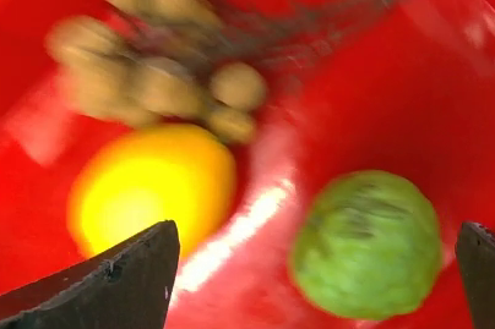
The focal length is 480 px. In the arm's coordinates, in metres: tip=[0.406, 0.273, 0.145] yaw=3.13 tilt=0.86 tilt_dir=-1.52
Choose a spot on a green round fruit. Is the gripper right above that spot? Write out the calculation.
Green round fruit: pixel (368, 247)
Spot straight below the gripper: (327, 202)
Offset right in the image ≈ 0.018 m
Offset up in the image ≈ -0.017 m
Image right, in the arm's axes = (cos(yaw), sin(yaw)) = (cos(3.13), sin(3.13)) = (-1.000, 0.012)
Image up, in the arm's axes = (-sin(yaw), cos(yaw)) = (-0.012, -1.000)
Move = offset right × image right + offset up × image up = 0.018 × (-1.000, 0.012) + (-0.017) × (-0.012, -1.000) = (-0.018, 0.017) m
Goal = tip + move = (0.406, 0.273) + (-0.018, 0.017) = (0.388, 0.290) m
Distance to move = √((-0.018)² + 0.017²) = 0.025 m
Lined up (within 0.02 m)? 0.025 ≥ 0.02, so no
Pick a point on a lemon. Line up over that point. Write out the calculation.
Lemon: pixel (163, 173)
Spot straight below the gripper: (327, 202)
Offset right in the image ≈ -0.078 m
Offset up in the image ≈ 0.014 m
Image right, in the arm's axes = (cos(yaw), sin(yaw)) = (cos(3.13), sin(3.13)) = (-1.000, 0.012)
Image up, in the arm's axes = (-sin(yaw), cos(yaw)) = (-0.012, -1.000)
Move = offset right × image right + offset up × image up = -0.078 × (-1.000, 0.012) + 0.014 × (-0.012, -1.000) = (0.078, -0.015) m
Goal = tip + move = (0.406, 0.273) + (0.078, -0.015) = (0.484, 0.258) m
Distance to move = √(0.078² + (-0.015)²) = 0.079 m
Lined up already (within 0.02 m)? 0.079 ≥ 0.02, so no
